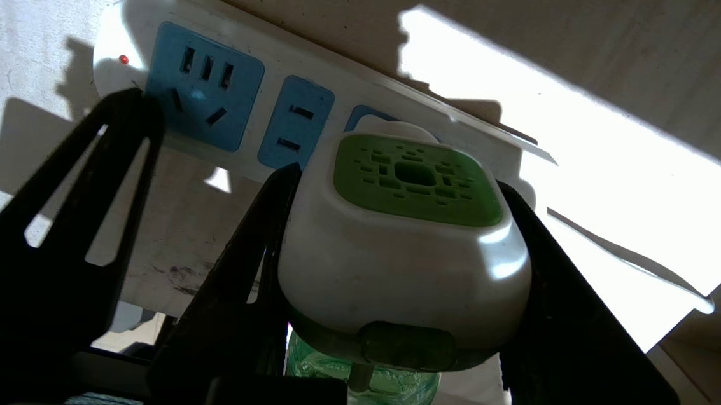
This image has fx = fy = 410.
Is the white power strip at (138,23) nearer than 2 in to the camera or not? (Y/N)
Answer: N
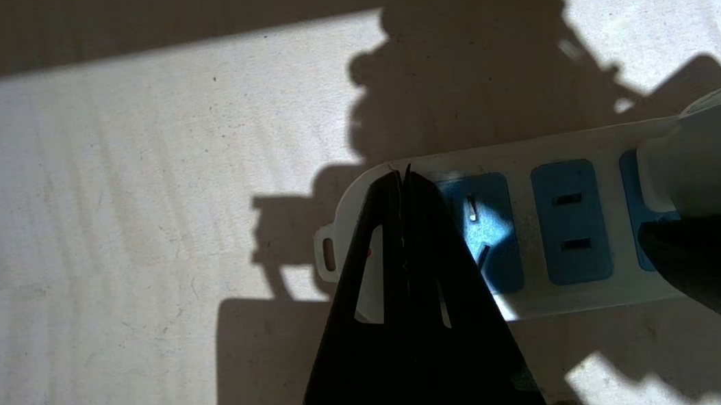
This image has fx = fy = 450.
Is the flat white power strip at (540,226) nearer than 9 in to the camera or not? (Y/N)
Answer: Y
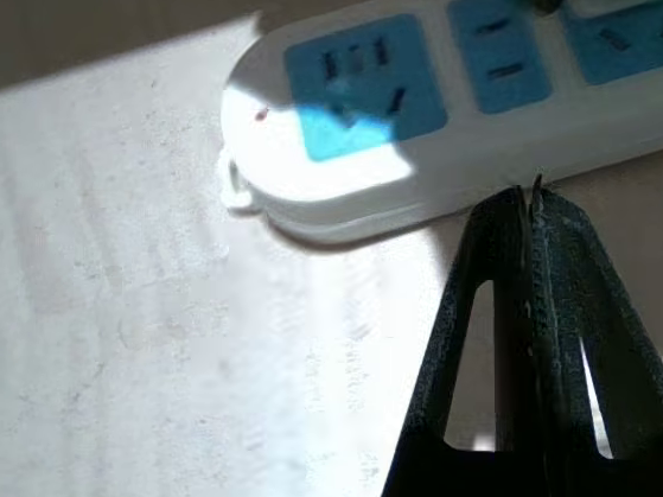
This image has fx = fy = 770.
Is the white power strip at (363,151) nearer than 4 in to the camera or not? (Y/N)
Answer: N
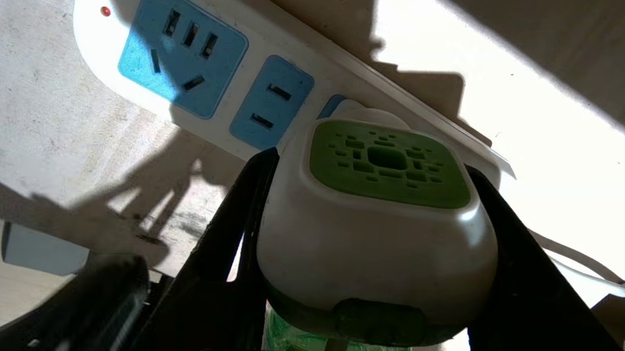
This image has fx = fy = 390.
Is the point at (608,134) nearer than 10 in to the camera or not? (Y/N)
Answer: Y
